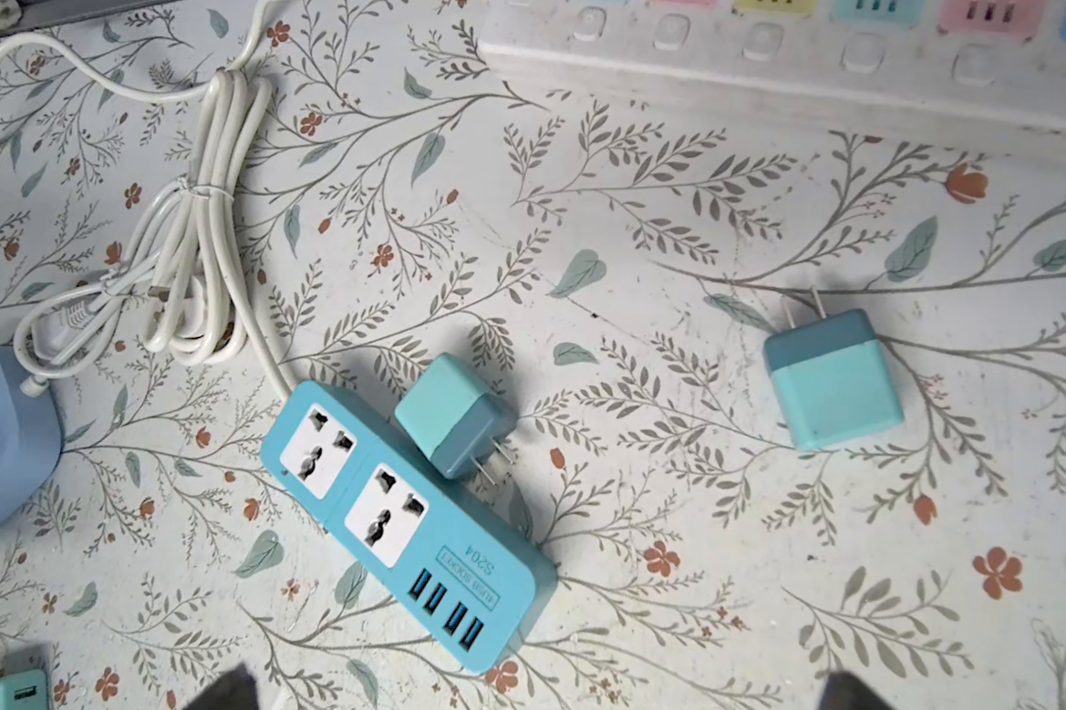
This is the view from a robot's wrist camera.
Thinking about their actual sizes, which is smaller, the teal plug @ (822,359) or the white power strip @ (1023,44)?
The teal plug.
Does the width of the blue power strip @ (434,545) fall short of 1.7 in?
No.
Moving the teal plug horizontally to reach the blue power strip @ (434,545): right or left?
Left.
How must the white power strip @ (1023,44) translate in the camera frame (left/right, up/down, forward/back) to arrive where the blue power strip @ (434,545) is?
Left by 9.4 in, down by 7.7 in and forward by 1.4 in.
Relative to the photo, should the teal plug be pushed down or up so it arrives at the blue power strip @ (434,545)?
Down.
